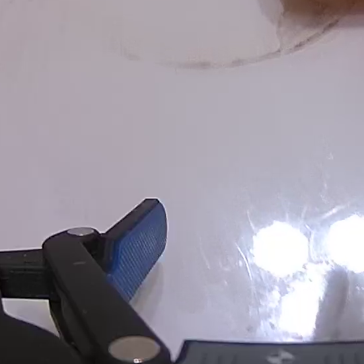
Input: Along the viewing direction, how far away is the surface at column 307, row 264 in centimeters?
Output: 20.3 cm
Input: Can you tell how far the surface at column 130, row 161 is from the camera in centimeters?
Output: 22.5 cm
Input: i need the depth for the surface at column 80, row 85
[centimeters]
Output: 24.2 cm
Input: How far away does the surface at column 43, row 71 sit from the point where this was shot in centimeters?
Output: 24.7 cm
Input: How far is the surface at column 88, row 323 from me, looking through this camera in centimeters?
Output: 7.5 cm
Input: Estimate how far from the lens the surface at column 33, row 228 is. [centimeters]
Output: 21.7 cm
